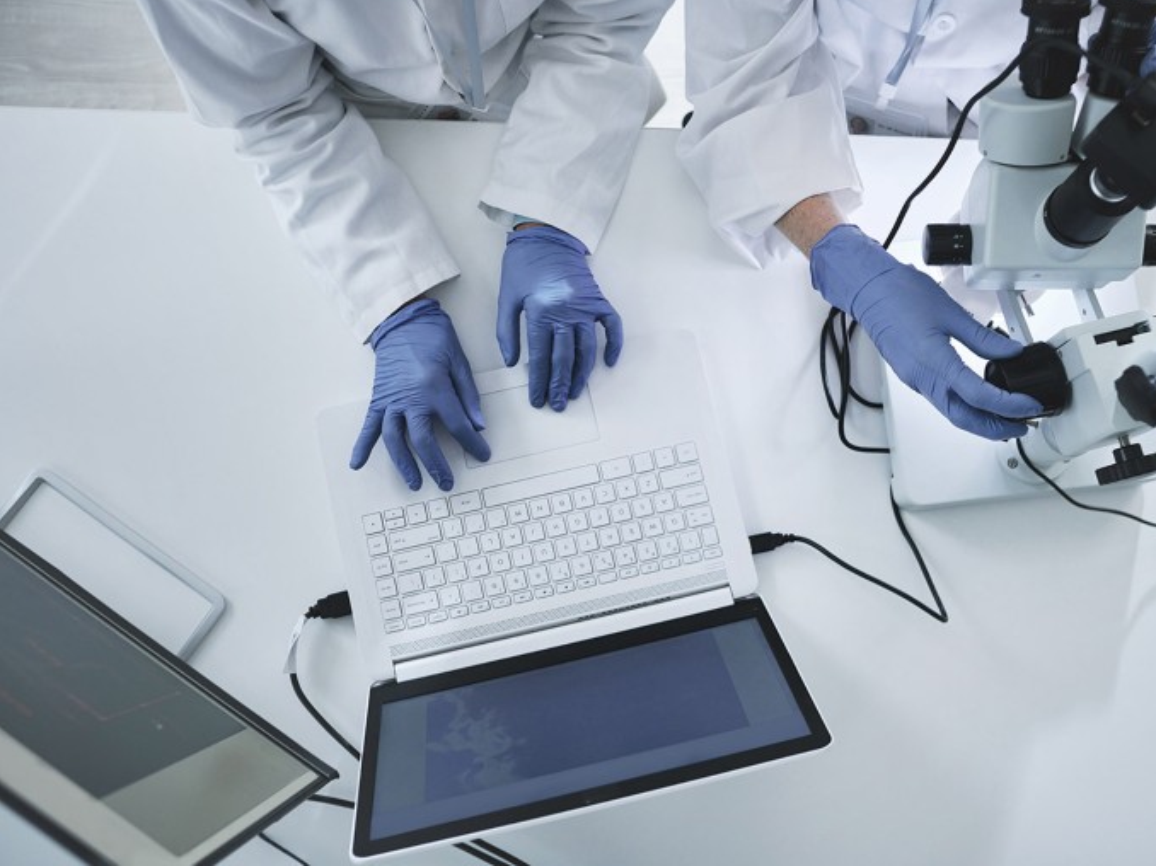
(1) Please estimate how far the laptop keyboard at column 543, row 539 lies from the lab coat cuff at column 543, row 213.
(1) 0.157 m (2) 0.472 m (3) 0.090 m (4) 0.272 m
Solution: 4
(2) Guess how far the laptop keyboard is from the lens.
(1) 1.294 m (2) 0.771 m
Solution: 2
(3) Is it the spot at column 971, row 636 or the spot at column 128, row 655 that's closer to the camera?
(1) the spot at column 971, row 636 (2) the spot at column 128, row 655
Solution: 2
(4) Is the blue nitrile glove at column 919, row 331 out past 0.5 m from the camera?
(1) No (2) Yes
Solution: 2
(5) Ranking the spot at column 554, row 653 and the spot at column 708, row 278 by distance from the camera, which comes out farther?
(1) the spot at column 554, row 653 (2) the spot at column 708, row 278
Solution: 2
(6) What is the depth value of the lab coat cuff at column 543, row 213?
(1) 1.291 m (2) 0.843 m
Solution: 2
